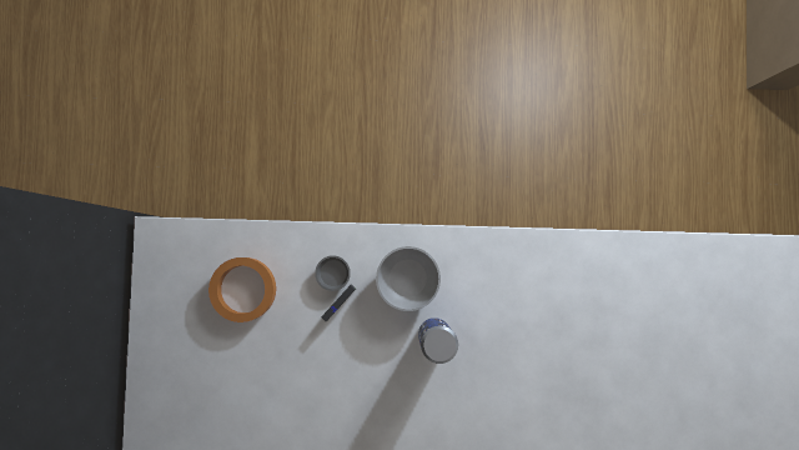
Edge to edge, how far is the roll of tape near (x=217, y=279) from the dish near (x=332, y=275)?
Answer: 6.7 cm
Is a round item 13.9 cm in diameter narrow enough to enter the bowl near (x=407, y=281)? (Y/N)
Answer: N
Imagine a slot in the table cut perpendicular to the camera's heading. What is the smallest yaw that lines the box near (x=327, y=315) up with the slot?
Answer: 48°
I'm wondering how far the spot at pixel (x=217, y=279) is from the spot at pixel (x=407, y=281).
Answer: 30.2 cm
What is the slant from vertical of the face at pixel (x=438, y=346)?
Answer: 90°
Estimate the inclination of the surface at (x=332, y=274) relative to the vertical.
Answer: 90°
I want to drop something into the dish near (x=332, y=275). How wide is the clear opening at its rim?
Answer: 5.0 cm
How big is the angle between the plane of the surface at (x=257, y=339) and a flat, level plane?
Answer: 0°
